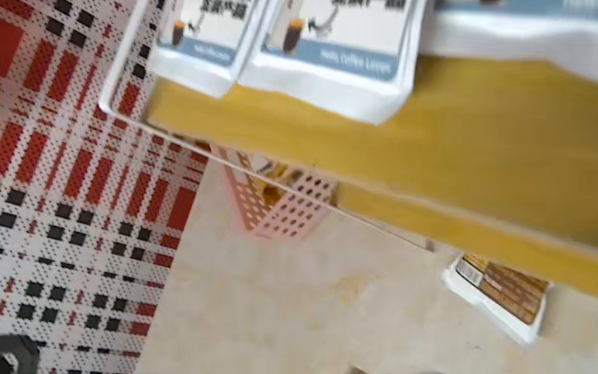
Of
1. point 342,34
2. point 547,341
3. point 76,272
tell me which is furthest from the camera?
point 76,272

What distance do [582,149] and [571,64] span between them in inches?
0.76

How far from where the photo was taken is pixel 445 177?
5.86 inches

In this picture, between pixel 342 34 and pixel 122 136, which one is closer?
pixel 342 34

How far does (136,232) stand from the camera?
34.17 inches

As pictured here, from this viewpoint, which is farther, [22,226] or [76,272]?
[76,272]

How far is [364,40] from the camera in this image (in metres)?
0.168

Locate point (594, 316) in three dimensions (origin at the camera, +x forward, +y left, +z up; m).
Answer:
(0.412, -0.232, -0.093)

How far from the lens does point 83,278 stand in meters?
0.817

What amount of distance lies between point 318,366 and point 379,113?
47.1 cm

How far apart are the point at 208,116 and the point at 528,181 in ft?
0.509

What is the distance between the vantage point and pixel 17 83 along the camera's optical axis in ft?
2.353

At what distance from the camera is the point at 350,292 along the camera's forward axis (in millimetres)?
583

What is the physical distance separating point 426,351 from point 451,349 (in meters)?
0.026

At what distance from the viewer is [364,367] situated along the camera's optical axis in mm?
543

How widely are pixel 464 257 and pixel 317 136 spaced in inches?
12.82

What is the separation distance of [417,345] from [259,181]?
24.4 cm

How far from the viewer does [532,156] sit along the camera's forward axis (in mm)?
133

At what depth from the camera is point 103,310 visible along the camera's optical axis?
0.849 meters

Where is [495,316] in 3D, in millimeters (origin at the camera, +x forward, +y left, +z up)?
(448, -167, -101)

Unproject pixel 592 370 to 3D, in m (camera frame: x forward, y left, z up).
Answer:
(0.404, -0.225, -0.129)

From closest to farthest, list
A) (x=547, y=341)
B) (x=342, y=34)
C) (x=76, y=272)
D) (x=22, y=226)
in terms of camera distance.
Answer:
(x=342, y=34) < (x=547, y=341) < (x=22, y=226) < (x=76, y=272)
